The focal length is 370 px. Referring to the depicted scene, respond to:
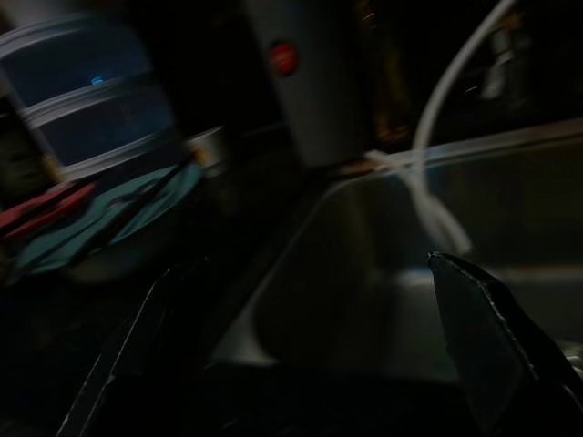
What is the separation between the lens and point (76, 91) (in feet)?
1.928

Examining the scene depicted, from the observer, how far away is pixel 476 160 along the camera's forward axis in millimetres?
487

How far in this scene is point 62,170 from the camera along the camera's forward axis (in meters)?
0.643

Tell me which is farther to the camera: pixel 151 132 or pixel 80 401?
pixel 151 132

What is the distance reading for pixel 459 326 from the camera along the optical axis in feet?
0.297

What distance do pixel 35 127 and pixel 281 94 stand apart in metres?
0.436

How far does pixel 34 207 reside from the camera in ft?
1.760

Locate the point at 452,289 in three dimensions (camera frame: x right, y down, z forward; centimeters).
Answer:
(4.2, 2.0, 9.5)

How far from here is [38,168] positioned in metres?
0.846

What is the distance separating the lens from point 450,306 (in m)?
0.096

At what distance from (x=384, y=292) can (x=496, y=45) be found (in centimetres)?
36.7

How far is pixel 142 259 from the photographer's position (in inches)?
15.11

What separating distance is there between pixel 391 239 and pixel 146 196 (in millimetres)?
351

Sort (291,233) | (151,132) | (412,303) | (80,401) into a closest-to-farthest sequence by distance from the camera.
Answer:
1. (80,401)
2. (291,233)
3. (412,303)
4. (151,132)

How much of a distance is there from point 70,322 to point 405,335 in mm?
400

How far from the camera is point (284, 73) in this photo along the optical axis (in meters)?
0.497

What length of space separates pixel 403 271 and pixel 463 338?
50.7cm

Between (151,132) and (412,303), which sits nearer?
(412,303)

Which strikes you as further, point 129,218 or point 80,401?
point 129,218

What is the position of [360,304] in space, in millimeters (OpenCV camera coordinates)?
(100, 135, 539)

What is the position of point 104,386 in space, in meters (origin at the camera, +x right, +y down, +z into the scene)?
(-0.032, 0.029, 0.062)

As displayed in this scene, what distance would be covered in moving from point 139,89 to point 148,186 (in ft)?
0.902

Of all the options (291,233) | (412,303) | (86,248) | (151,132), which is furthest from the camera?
(151,132)
